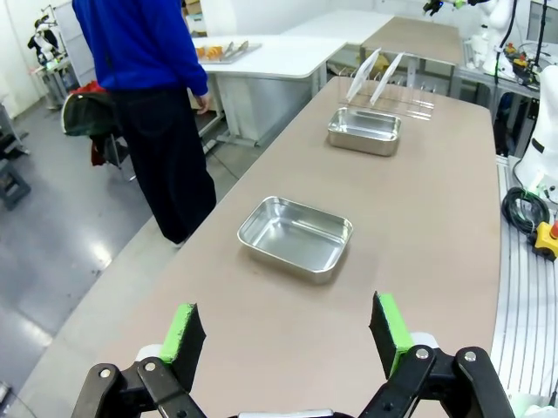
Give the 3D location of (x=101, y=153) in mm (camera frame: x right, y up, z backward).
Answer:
(-1373, 464, -2149)

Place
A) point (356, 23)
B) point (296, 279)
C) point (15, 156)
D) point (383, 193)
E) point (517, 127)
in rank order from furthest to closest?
point (15, 156) > point (356, 23) > point (517, 127) > point (383, 193) > point (296, 279)

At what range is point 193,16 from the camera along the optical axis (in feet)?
7.469

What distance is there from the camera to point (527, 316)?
1.762 feet

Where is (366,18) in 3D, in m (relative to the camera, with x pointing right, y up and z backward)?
(0.761, 1.707, -2.331)

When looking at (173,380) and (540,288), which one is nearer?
(173,380)

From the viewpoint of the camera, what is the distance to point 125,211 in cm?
211.8

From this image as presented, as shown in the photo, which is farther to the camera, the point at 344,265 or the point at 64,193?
the point at 64,193

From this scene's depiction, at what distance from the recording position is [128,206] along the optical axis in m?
2.142

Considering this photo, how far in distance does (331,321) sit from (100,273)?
1.755m

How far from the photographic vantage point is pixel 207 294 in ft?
1.764

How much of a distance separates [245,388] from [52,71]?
5200 mm

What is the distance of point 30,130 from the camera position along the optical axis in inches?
150.99

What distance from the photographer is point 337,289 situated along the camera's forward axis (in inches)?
20.39

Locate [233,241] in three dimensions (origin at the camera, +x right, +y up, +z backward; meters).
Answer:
(-0.091, -0.055, -0.618)

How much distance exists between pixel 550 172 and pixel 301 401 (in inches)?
35.60

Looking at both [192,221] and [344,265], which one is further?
[192,221]

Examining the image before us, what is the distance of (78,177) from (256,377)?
113.37 inches

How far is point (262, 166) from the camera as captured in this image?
774mm

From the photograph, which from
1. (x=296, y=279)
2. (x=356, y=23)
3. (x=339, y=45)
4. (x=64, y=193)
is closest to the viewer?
(x=296, y=279)

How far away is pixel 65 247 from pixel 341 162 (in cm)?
210.6

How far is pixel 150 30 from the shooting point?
86.7cm

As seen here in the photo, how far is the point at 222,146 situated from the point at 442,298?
2252 millimetres
